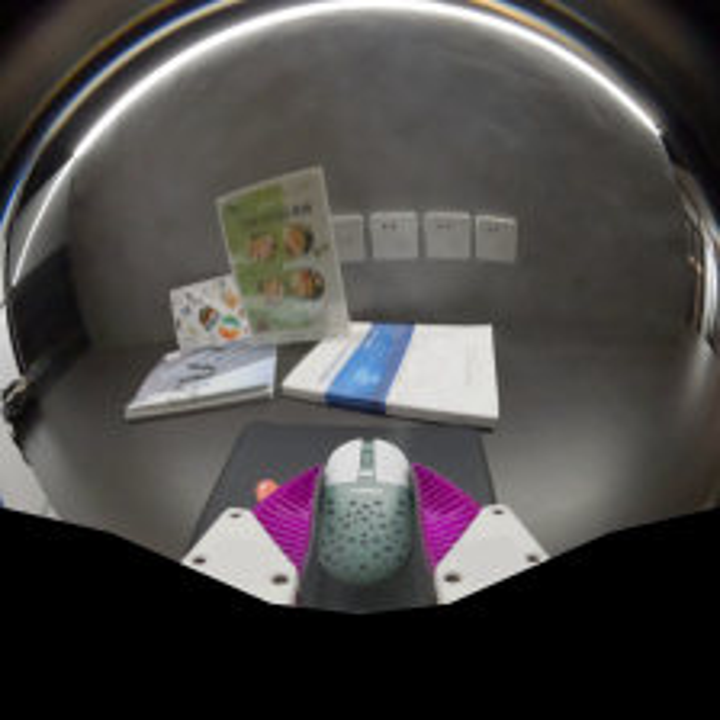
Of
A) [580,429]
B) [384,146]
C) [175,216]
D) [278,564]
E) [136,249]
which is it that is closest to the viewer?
[278,564]

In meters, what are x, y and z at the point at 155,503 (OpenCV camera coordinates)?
(-0.246, 0.173, 0.232)

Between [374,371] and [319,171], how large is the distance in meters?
0.332

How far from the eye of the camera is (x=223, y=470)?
11.14 inches

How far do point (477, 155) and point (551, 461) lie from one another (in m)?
0.527

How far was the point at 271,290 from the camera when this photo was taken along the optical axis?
497 millimetres

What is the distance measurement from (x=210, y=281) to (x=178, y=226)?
0.581 ft

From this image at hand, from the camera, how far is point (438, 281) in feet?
1.752

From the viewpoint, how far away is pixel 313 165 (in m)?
0.439

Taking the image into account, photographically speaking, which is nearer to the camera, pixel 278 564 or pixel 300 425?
pixel 278 564

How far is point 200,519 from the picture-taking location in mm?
222

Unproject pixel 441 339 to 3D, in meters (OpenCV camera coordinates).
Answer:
(0.139, -0.034, 0.468)

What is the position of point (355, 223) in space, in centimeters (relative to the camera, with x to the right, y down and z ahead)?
(-1.0, -25.5, 48.7)

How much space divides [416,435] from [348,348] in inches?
8.09

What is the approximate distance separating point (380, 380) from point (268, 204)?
35.1cm

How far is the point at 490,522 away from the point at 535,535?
186mm

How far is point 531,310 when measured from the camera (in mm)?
537

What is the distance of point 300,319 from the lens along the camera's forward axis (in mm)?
520

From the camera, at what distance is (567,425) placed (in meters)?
0.296

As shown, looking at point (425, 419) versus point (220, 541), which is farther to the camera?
point (425, 419)

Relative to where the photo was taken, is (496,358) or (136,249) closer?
(496,358)

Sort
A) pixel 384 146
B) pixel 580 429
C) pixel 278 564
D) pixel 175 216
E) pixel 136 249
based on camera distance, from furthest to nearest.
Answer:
pixel 136 249, pixel 175 216, pixel 384 146, pixel 580 429, pixel 278 564

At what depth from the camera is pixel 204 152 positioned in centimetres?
41.5
